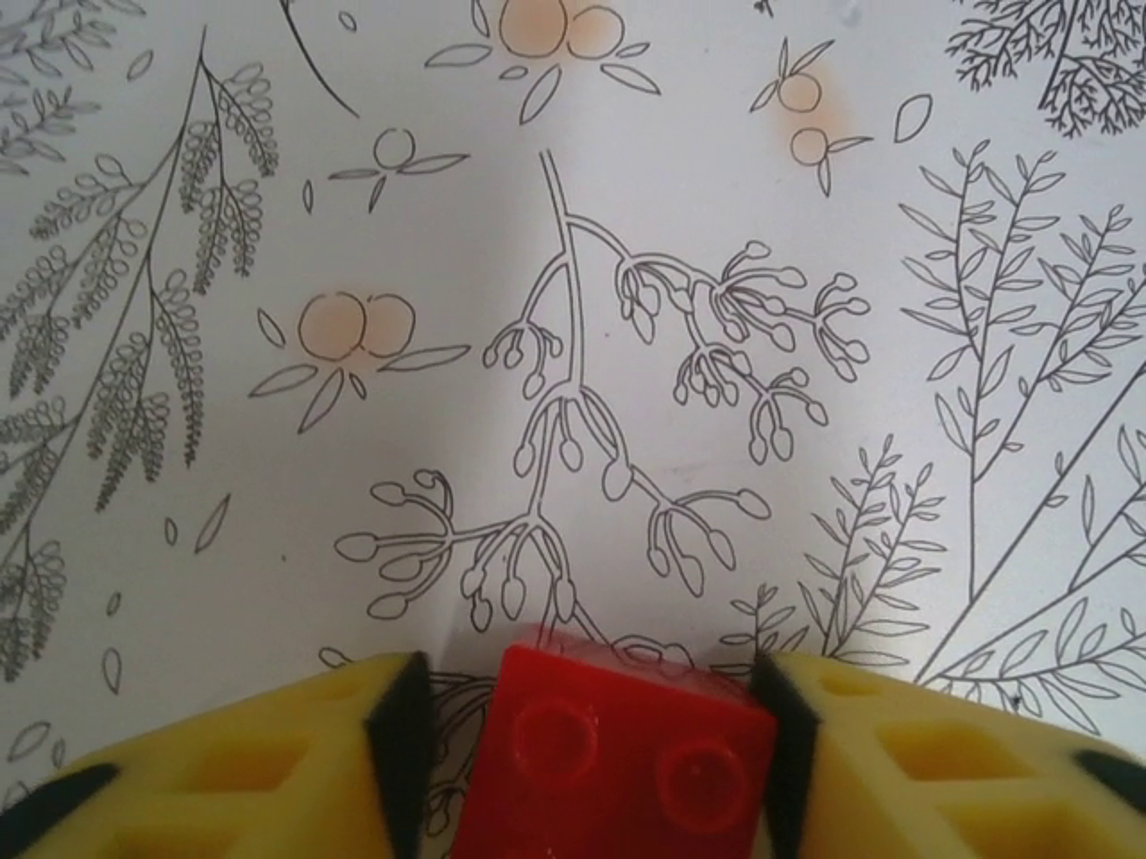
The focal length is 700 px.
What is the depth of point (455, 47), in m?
0.110
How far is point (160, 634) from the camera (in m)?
0.097
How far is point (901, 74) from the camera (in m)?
0.108
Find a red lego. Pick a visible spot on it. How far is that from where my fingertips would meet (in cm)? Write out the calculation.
Where the fingertips would meet: pixel (592, 685), depth ≈ 9.4 cm
Red lego: pixel (616, 761), depth ≈ 7.4 cm
Forward = object depth − fingertip depth = 7.4 − 9.4 = -2.0 cm
Right of the fingertips ≈ 0.2 cm
Down from the fingertips ≈ 0.1 cm
Distance = √(forward² + right² + down²) = √((-2.0)² + 0.2² + 0.1²) = 2.0 cm
